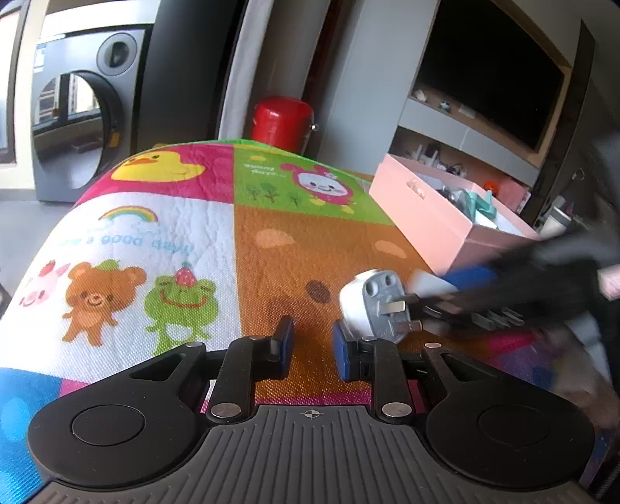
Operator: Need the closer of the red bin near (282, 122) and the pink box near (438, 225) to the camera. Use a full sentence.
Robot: Of the red bin near (282, 122) and the pink box near (438, 225), the shallower in depth is the pink box.
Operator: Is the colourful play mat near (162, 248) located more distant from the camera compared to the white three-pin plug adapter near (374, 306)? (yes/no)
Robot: Yes
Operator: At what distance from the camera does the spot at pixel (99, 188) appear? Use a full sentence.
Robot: Along the camera's viewing axis, the spot at pixel (99, 188) is 25.1cm out.
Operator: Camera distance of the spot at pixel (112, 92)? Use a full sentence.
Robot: The spot at pixel (112, 92) is at a depth of 81.4cm.
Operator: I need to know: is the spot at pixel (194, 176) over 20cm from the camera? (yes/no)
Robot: Yes
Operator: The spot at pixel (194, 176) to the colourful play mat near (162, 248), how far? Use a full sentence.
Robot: Taking depth into account, the spot at pixel (194, 176) and the colourful play mat near (162, 248) are 14.3cm apart.
